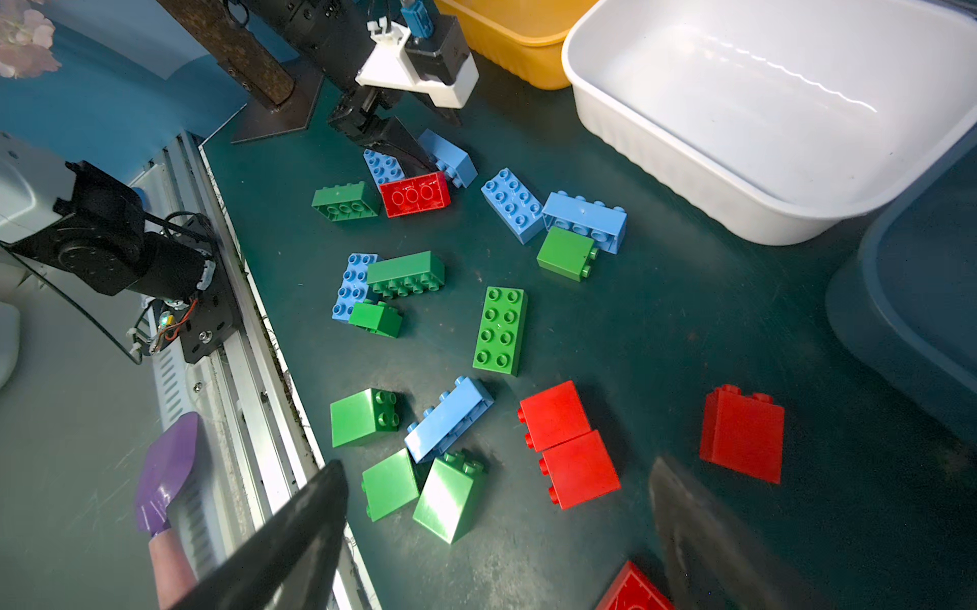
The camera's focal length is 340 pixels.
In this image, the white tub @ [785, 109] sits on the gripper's right.
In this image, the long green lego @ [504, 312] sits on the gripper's right.
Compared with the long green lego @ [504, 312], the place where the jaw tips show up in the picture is lower.
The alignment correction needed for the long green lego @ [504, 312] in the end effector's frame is 1.3 cm right and 5.5 cm down.
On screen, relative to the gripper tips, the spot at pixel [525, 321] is higher.
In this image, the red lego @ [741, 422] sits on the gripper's right.
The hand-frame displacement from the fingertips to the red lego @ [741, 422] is 14.5 cm right, 6.9 cm down and 7.7 cm forward.
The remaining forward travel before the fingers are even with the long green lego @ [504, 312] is 17.0 cm.
